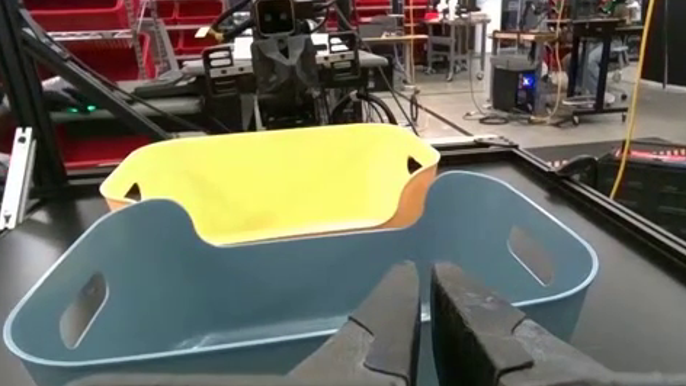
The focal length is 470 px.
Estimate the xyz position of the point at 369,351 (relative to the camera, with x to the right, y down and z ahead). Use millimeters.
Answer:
(4, 22, 64)

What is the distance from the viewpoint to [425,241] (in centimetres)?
36.8

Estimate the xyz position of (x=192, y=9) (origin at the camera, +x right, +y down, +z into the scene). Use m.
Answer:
(-1.099, -1.351, 3.554)

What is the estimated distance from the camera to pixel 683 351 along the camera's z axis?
0.335m

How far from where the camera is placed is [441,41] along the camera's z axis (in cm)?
497.2

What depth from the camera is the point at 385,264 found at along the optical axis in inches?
14.69

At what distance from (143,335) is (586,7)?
490.9 centimetres

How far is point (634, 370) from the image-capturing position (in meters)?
0.319

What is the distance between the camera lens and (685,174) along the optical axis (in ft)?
7.891

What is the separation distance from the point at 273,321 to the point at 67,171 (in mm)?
560

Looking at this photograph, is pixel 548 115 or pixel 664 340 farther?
pixel 548 115

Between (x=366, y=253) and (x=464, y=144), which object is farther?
(x=464, y=144)

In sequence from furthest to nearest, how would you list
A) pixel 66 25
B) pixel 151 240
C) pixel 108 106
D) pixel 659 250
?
pixel 66 25 > pixel 108 106 > pixel 659 250 > pixel 151 240

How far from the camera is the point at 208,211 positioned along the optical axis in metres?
0.519

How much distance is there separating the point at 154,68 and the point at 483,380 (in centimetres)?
290.5

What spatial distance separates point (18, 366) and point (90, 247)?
6.65 inches

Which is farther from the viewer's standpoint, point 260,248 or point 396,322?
point 260,248

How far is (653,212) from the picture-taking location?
2.485 m

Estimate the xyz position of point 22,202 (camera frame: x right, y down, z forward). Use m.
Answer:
(-0.440, 0.013, 0.673)

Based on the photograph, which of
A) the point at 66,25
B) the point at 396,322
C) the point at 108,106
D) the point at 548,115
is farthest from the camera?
the point at 548,115

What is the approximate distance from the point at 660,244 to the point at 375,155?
12.73 inches

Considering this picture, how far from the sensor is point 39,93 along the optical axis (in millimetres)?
699

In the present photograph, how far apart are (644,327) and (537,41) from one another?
181.14 inches
